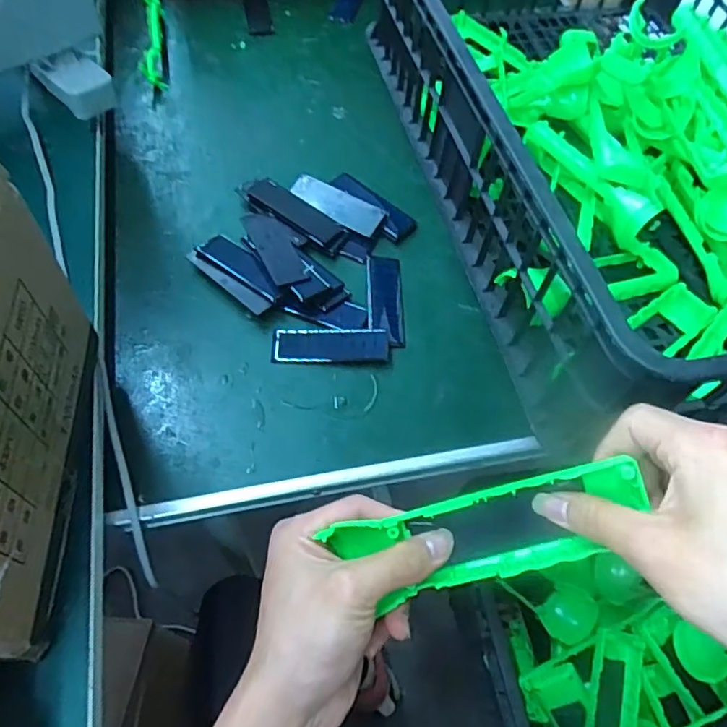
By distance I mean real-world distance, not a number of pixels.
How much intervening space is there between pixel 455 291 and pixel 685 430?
27.3cm

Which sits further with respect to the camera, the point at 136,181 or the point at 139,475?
the point at 136,181

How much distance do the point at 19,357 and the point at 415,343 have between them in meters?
0.284

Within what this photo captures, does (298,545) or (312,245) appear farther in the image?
(312,245)

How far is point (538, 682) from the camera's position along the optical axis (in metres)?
0.515

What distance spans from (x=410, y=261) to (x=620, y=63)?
239mm

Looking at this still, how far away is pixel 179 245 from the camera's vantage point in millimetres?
512

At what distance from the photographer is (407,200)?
551 mm

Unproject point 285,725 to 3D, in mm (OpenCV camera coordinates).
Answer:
(-35, 162, 255)

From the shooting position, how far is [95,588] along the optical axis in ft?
1.098

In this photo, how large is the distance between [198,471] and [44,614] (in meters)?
0.123

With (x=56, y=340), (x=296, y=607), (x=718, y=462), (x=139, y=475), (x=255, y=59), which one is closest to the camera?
(x=718, y=462)

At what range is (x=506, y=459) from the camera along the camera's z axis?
16.75 inches

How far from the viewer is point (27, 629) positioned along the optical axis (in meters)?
0.284

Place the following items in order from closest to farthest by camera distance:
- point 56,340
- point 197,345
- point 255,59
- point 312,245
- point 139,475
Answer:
1. point 56,340
2. point 139,475
3. point 197,345
4. point 312,245
5. point 255,59

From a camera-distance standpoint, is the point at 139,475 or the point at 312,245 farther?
the point at 312,245

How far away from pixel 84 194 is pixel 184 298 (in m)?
0.137

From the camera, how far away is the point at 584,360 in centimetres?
36.6

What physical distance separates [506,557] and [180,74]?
61.5 cm

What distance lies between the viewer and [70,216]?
0.486 meters

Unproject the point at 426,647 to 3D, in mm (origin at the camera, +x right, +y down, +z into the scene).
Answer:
(112, 502, 1013)

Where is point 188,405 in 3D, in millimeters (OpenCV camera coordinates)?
(-131, 31, 429)

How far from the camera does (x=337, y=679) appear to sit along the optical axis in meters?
0.264
